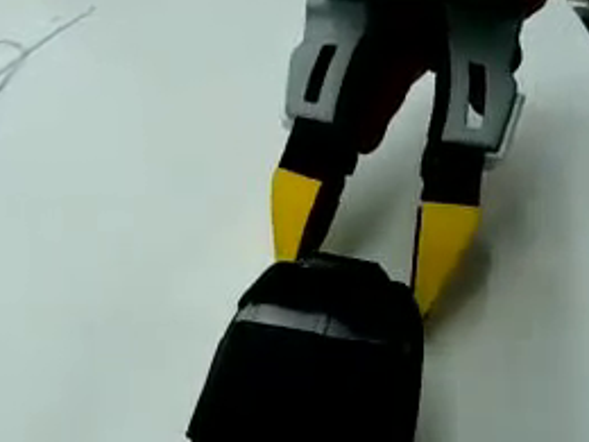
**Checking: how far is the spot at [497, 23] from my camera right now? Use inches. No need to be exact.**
7

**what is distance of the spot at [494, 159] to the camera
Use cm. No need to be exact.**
17

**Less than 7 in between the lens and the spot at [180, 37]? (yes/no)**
No

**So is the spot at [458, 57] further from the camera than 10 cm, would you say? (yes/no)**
Yes

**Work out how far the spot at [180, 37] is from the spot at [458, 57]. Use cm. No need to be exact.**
31

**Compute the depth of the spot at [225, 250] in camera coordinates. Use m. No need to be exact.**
0.22

